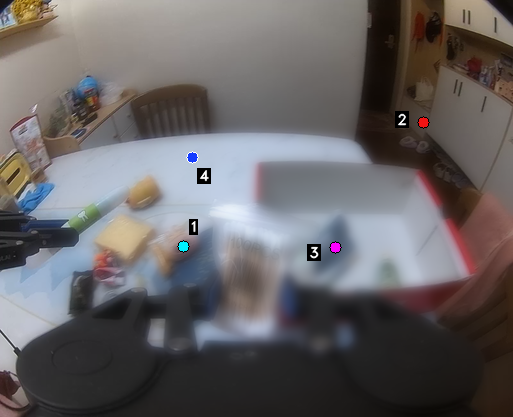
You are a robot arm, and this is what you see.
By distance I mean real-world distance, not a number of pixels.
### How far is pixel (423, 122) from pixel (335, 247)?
Approx. 2700 mm.

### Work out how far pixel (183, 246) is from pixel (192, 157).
Approx. 306 mm.

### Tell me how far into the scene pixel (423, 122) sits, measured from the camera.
Approx. 1982 mm.

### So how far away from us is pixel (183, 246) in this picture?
Approx. 365 mm.

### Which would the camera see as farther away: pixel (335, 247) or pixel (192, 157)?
Pixel (192, 157).

